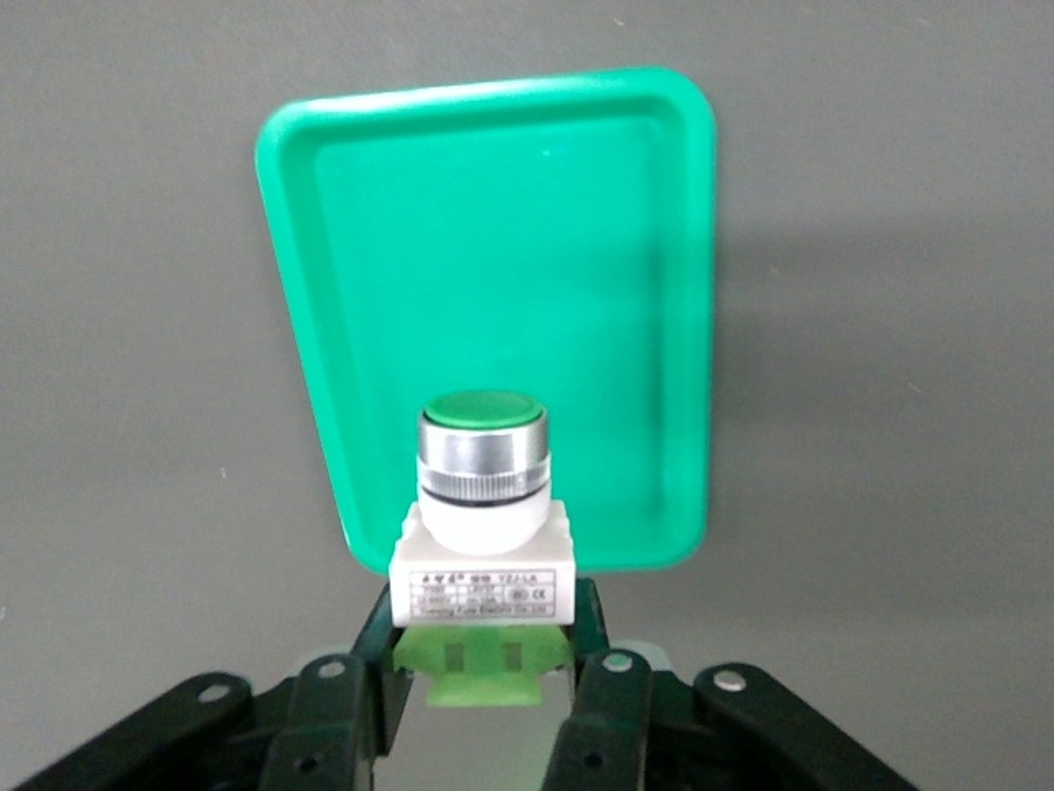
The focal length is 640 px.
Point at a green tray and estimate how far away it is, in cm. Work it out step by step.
Location: (491, 234)
Edges: (300, 350), (710, 312)
Size in pixels = sqrt((710 - 300)^2 + (350 - 312)^2) = 412 px
Real size ≈ 26.2 cm
Depth = focal length * real size / size in pixels = 640 * 26.2 / 412 = 40.7 cm
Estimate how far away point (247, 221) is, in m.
0.409
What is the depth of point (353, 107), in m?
0.361
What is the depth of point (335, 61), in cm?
36.9
